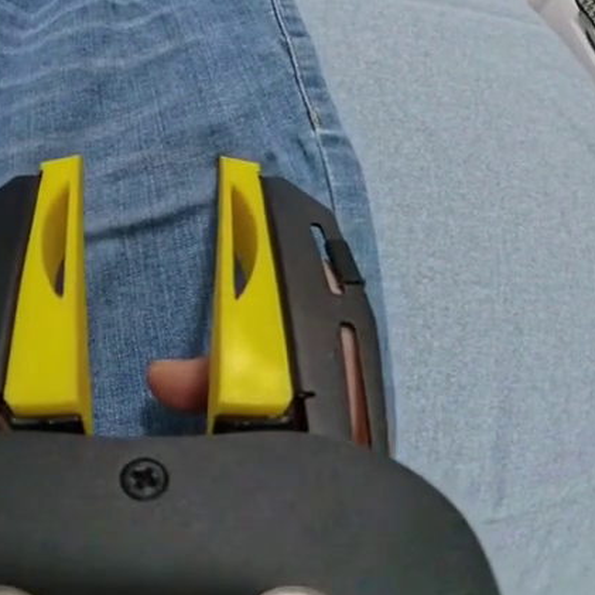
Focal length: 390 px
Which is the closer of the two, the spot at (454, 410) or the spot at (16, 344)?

the spot at (16, 344)

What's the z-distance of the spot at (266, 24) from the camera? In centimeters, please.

~18.0 centimeters

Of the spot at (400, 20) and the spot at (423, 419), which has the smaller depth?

the spot at (423, 419)

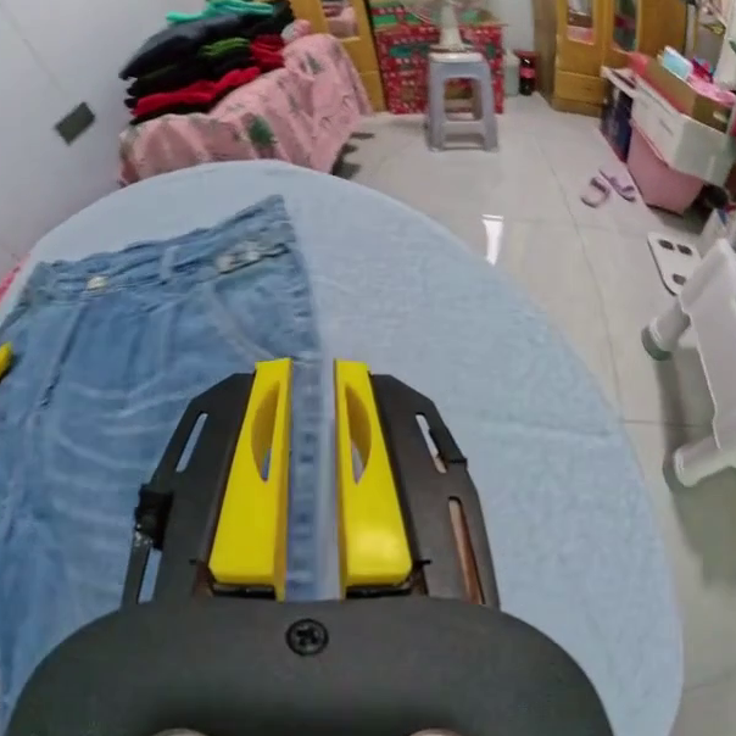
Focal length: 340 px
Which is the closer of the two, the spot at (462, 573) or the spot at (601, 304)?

the spot at (462, 573)

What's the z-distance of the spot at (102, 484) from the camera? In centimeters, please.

~19.3 centimeters

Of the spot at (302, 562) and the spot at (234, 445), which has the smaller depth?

the spot at (234, 445)

